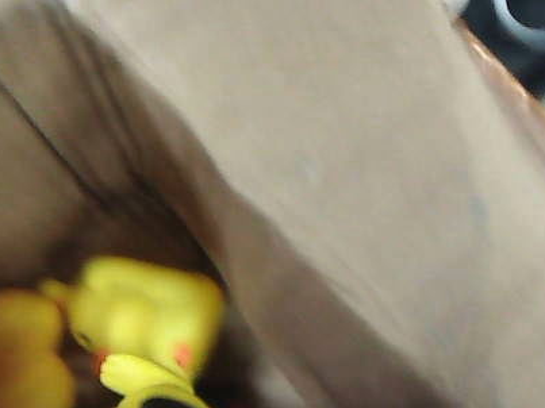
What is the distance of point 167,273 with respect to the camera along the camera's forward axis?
0.194 metres

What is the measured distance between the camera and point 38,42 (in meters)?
0.128

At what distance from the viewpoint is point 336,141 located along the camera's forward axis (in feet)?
0.372

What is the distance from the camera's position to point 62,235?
205 millimetres

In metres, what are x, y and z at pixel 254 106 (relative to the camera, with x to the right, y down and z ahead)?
(-0.003, -0.018, 0.114)

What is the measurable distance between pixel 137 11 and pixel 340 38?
0.127ft

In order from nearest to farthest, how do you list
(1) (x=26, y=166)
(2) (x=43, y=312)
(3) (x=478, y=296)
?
(3) (x=478, y=296) → (1) (x=26, y=166) → (2) (x=43, y=312)

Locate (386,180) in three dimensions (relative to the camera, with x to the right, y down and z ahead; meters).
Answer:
(0.020, -0.004, 0.112)

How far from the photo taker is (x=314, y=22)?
118 mm

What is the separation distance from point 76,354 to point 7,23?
0.359ft

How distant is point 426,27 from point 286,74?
0.028 m

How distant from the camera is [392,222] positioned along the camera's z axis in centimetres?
11.0

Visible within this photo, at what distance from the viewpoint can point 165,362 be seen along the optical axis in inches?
7.19

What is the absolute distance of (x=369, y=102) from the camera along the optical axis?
11.6 cm

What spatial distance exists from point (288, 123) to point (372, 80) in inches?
0.71

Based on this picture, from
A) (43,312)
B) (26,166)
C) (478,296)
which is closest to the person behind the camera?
(478,296)

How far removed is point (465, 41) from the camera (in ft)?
0.397

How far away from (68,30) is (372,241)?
7.5 cm

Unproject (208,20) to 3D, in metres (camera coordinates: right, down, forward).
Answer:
(-0.012, -0.035, 0.117)

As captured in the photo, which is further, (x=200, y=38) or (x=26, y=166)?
(x=26, y=166)

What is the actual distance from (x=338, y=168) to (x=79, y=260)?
128mm

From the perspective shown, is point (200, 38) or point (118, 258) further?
point (118, 258)

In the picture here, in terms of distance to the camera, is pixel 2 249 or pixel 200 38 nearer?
pixel 200 38
